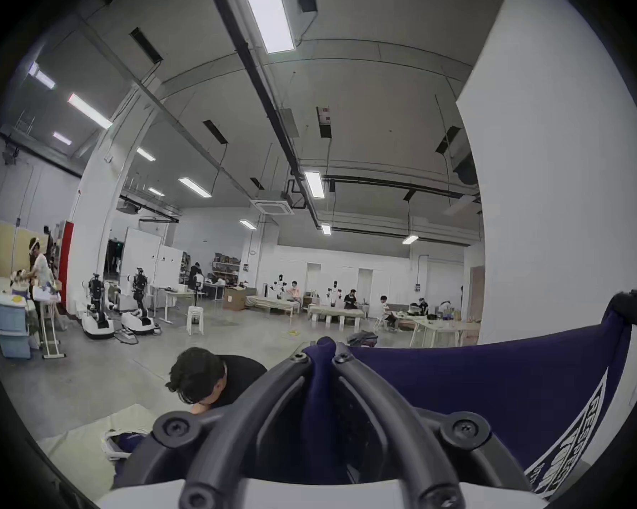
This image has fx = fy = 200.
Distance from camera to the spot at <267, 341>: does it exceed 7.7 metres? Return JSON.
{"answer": false}

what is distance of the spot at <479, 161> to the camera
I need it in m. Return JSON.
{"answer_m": 1.09}

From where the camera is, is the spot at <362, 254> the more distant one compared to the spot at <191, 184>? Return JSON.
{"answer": true}

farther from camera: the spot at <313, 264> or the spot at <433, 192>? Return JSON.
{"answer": "spot at <313, 264>"}

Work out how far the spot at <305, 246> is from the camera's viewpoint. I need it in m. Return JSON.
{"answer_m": 8.20}

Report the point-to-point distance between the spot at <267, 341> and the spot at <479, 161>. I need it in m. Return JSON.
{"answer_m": 4.73}

